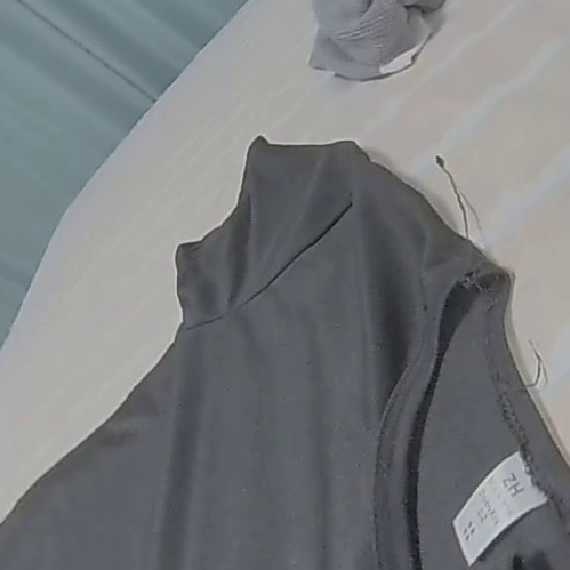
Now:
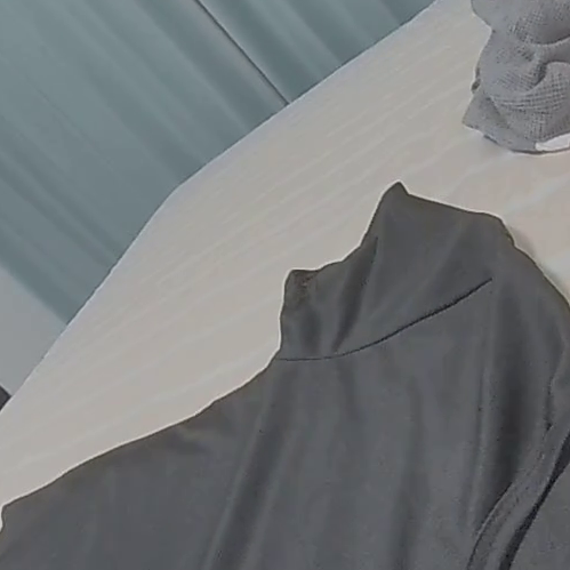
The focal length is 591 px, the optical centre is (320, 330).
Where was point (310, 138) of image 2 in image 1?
[181, 125]
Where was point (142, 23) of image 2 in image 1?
out of view
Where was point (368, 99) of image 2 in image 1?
[229, 74]
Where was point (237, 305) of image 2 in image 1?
[139, 296]
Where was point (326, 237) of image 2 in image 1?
[208, 207]
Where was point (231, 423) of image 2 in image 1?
[153, 403]
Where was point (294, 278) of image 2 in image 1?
[182, 252]
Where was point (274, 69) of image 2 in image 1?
[135, 69]
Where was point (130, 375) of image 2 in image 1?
[57, 392]
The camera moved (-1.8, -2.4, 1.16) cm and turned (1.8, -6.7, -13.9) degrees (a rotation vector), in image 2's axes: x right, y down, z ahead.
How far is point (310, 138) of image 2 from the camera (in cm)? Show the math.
Same point in image 1: (181, 125)
Lens distortion: too large to triangulate
Depth by eye ≈ 91.5 cm
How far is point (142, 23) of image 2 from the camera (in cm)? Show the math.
Same point in image 1: out of view, so can't triangulate
Depth by eye ≈ 163.4 cm
